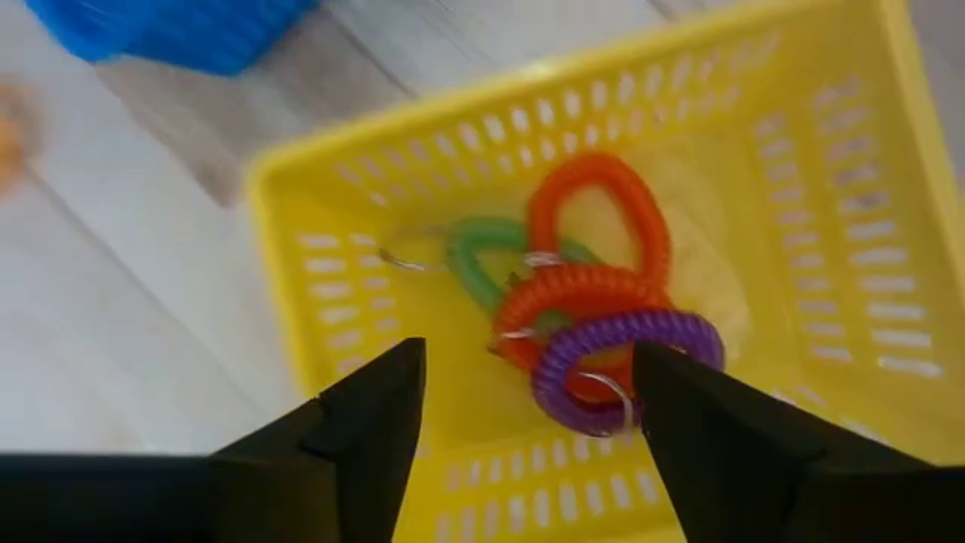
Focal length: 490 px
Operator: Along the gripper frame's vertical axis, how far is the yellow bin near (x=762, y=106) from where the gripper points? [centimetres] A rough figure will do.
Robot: 5 cm up
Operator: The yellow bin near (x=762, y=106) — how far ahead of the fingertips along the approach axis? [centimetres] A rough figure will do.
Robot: 6 cm
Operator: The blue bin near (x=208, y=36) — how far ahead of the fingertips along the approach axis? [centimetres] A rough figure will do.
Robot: 6 cm
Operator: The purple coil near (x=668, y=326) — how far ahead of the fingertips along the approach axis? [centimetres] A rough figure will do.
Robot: 2 cm
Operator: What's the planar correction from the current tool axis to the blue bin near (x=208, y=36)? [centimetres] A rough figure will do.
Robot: 9 cm left and 7 cm up
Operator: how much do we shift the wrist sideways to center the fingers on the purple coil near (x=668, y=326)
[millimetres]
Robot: 39 mm right
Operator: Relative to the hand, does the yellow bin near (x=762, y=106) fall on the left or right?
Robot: right
